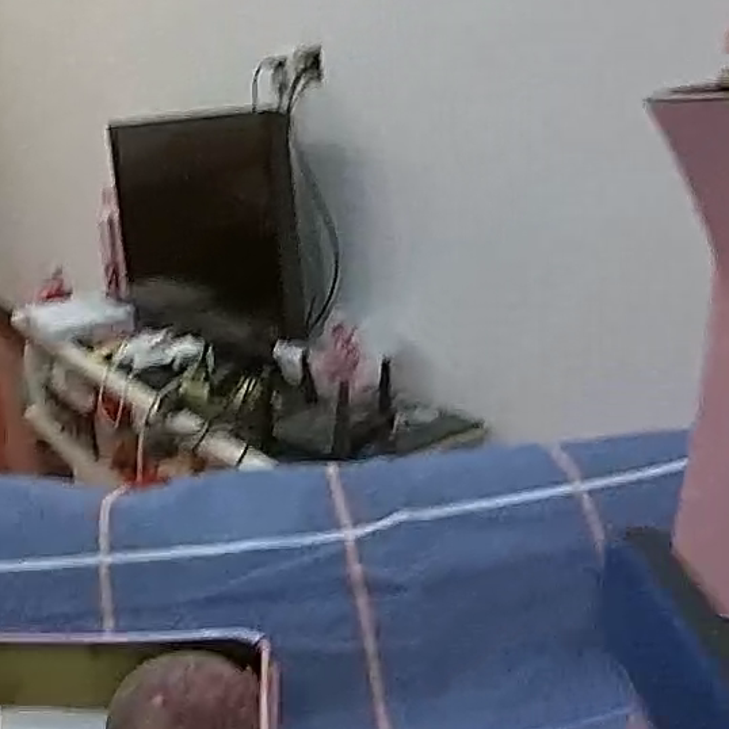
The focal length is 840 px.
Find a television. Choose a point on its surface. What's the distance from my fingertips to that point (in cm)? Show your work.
Where the fingertips would meet: at (293, 533), depth ≈ 12.9 cm
Television: at (199, 187), depth ≈ 180.9 cm
Forward = object depth − fingertip depth = 180.9 − 12.9 = 168.0 cm
Right of the fingertips ≈ -19.0 cm
Down from the fingertips ≈ -29.2 cm
Distance = √(forward² + right² + down²) = √(168.0² + (-19.0)² + (-29.2)²) = 171.6 cm
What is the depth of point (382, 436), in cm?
135.8
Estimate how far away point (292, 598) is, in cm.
28.2
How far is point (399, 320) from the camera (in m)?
1.566
